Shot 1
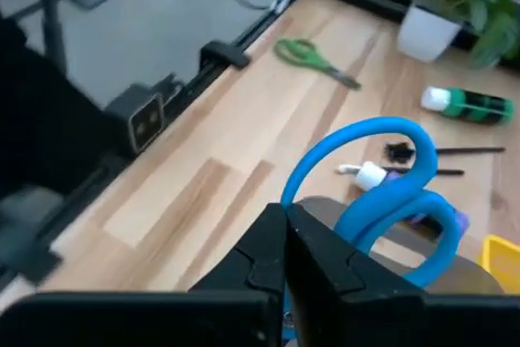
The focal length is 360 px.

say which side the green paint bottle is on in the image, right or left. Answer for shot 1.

right

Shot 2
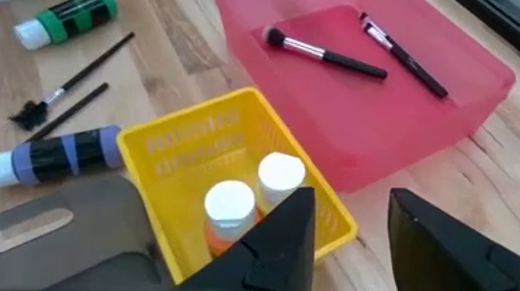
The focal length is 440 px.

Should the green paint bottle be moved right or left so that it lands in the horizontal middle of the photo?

right

